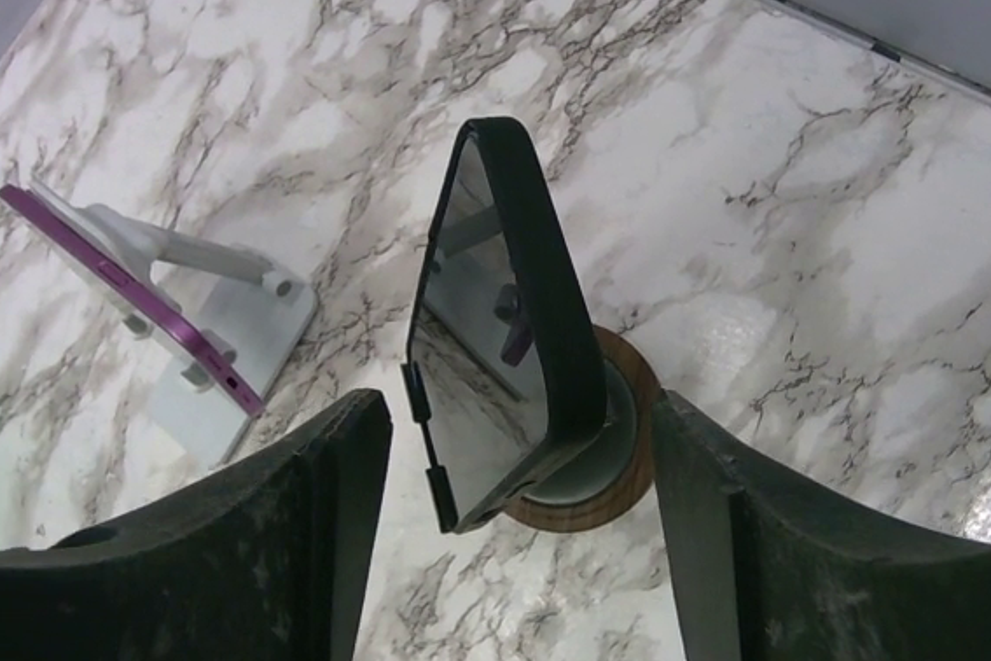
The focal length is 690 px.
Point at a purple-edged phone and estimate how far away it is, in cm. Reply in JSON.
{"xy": [25, 201], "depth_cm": 29.7}
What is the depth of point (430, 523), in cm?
32.2
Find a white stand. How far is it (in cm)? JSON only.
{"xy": [254, 315], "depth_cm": 37.0}
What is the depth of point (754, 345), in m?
0.292
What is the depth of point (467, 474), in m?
0.214
